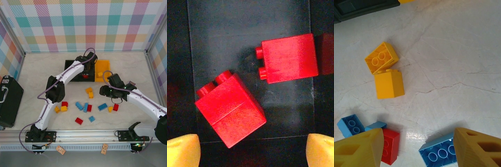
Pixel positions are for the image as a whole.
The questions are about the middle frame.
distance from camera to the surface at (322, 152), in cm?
about 7.5 centimetres

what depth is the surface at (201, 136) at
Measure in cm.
about 15.9 centimetres

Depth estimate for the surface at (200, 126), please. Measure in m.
about 0.158 metres

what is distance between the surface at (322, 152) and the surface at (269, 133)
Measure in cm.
about 8.6 centimetres

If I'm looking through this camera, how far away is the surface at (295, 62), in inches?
about 5.4 inches

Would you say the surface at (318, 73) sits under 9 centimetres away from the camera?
no

